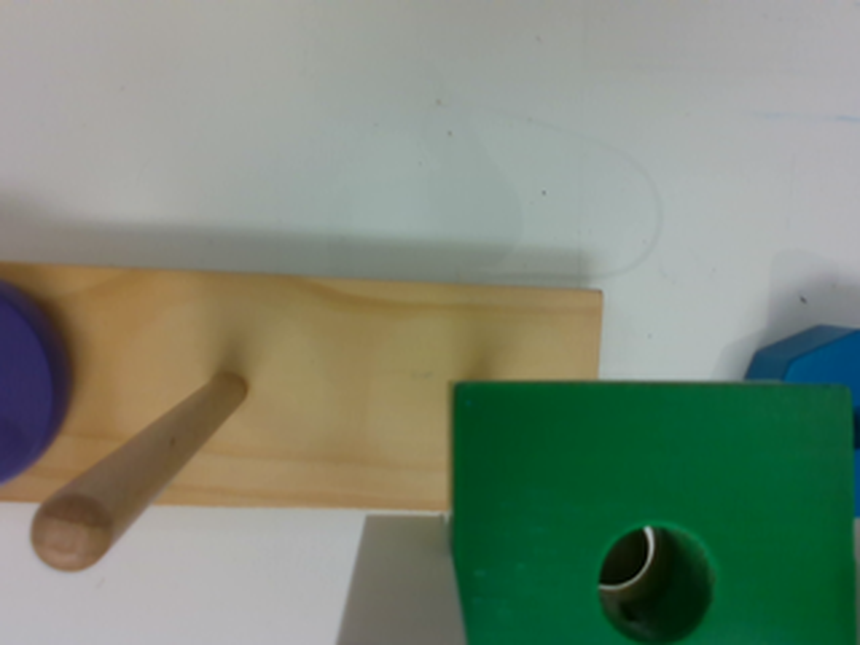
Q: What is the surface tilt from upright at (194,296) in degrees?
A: 89
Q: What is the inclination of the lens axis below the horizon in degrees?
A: 85
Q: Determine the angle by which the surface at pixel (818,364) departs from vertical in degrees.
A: 79
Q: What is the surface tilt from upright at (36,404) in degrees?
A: 80
